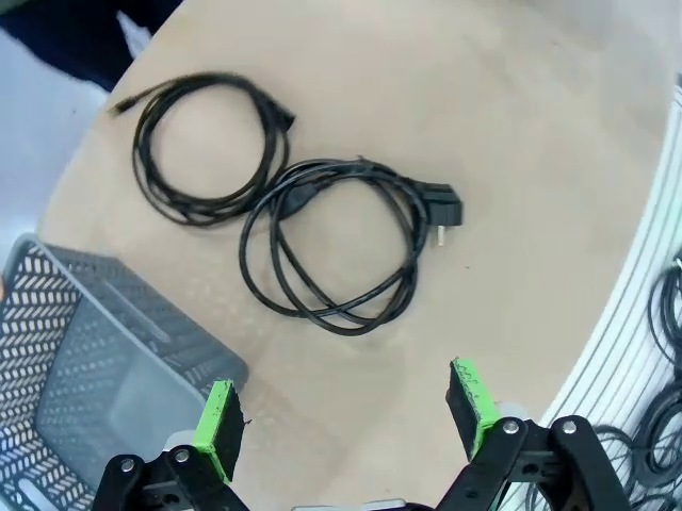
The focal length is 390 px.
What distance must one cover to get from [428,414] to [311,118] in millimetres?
308

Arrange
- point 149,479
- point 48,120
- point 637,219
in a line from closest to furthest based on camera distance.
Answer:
point 149,479, point 637,219, point 48,120

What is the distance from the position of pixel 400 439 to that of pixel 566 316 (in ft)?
0.679

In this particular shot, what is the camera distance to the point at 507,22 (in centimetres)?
35.4

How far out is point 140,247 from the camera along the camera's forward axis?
36.0cm

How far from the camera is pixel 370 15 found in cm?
36.0

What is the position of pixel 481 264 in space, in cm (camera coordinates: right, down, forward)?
(13.3, 0.4, 34.6)

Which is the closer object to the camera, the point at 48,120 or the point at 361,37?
the point at 361,37

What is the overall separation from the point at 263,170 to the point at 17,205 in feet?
5.003

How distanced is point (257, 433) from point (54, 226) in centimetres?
33.2

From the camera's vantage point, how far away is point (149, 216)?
36.1 centimetres

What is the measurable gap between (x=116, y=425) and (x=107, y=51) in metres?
0.755

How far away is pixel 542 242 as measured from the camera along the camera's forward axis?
0.344 meters

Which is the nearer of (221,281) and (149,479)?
(149,479)

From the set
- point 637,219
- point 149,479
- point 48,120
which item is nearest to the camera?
point 149,479

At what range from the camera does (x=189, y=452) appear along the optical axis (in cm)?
9.3

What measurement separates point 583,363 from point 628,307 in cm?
11.7

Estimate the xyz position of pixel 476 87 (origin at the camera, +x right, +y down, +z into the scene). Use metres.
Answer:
(0.141, -0.178, 0.352)

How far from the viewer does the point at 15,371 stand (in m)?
0.290

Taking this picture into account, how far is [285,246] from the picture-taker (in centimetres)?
34.0

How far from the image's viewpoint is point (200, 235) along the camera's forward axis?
35.8cm

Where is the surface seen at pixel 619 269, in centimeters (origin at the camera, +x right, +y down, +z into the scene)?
(30.2, 1.0, 34.0)

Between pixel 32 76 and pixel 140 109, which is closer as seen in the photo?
pixel 140 109
